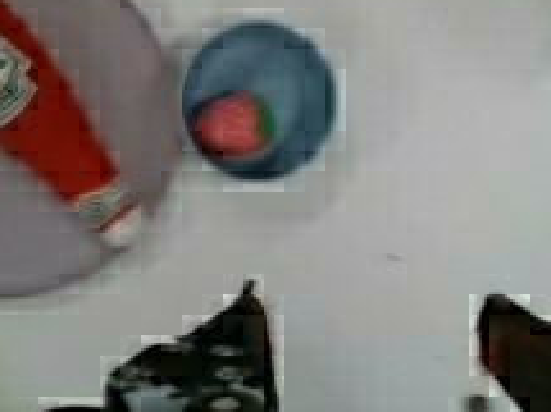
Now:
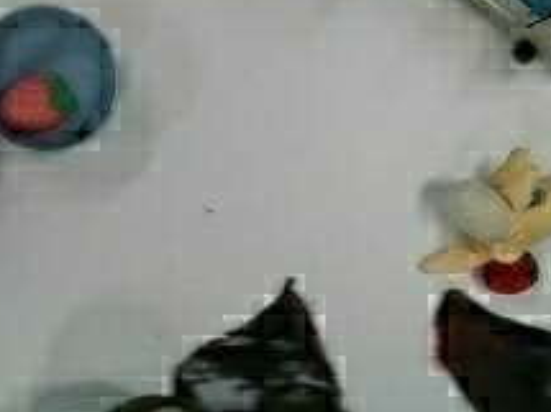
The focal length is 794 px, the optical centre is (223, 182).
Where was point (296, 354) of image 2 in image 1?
on the gripper
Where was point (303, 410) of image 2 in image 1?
on the gripper
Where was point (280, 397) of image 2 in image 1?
on the gripper
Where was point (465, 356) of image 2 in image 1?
on the gripper
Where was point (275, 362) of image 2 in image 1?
on the gripper
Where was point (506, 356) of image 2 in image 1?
on the gripper
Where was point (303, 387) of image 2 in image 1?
on the gripper
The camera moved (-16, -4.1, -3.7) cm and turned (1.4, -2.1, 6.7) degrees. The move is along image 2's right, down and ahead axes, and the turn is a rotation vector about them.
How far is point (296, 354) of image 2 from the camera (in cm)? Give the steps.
Match in image 1: it moves with the camera, so can't triangulate
Estimated depth ~ 13.3 cm
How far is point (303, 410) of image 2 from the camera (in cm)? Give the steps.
Match in image 1: it moves with the camera, so can't triangulate
Estimated depth ~ 10.9 cm
